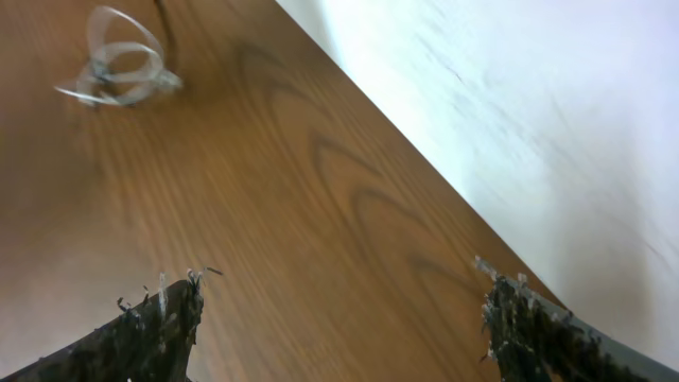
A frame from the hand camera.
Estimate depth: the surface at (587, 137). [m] The distance from the camera to the surface at (587, 137) is 0.266 meters.
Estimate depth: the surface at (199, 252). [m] Measured from the camera, the surface at (199, 252) is 0.391 meters away.
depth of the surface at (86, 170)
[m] The z-distance from the camera to the surface at (86, 170) is 0.424 meters.
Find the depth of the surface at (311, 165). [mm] Seen from the camera, the surface at (311, 165) lies at a depth of 448 millimeters.
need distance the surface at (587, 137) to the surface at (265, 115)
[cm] The surface at (265, 115) lies at a distance from the surface at (587, 137) of about 36.5 centimeters.
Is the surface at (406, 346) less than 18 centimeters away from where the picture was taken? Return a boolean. False
